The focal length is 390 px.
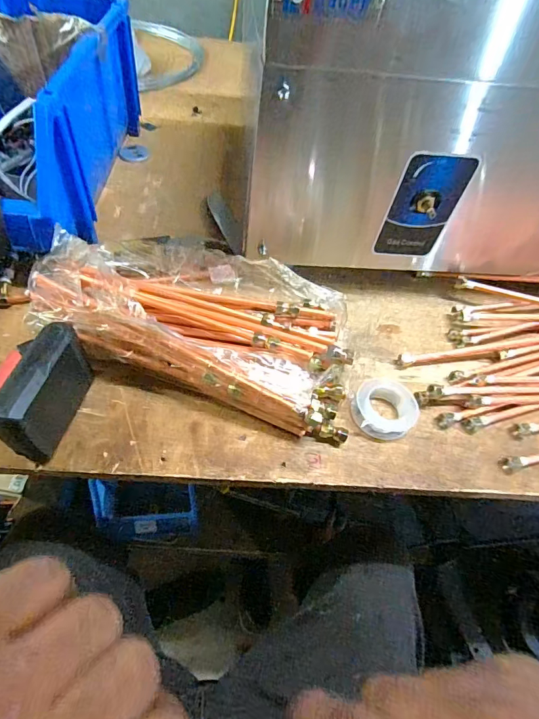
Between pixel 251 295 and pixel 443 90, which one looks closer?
pixel 251 295

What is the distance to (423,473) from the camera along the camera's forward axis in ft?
1.232

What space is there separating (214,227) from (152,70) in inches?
22.77

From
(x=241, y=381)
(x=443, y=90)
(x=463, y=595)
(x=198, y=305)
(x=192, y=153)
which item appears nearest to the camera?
(x=241, y=381)

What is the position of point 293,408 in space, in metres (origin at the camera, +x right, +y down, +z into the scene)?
(0.020, 0.045, 0.355)

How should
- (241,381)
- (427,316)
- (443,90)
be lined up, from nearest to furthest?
1. (241,381)
2. (427,316)
3. (443,90)

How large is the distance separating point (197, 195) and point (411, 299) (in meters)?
0.355

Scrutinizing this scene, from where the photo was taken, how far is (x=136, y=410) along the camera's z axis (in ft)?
1.223

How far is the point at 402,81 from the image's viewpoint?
1.901 feet

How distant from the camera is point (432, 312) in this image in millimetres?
516

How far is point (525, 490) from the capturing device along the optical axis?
0.381 meters

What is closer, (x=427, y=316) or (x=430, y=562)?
(x=427, y=316)

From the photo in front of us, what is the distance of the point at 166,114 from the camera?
2.539 feet

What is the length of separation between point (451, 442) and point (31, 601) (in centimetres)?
38.5

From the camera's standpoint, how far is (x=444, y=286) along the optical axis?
1.779 ft

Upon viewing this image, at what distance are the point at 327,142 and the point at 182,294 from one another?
32.4 centimetres

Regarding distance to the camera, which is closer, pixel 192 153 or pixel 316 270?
pixel 316 270

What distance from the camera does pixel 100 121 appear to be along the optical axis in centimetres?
55.6

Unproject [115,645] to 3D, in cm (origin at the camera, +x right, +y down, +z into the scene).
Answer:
(-4.9, 9.1, 11.5)

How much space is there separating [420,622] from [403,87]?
92.2 cm

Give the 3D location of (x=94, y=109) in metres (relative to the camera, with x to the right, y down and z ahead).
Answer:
(-0.239, -0.336, 0.534)

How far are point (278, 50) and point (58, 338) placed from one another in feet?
0.943

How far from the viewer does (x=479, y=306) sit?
520 millimetres
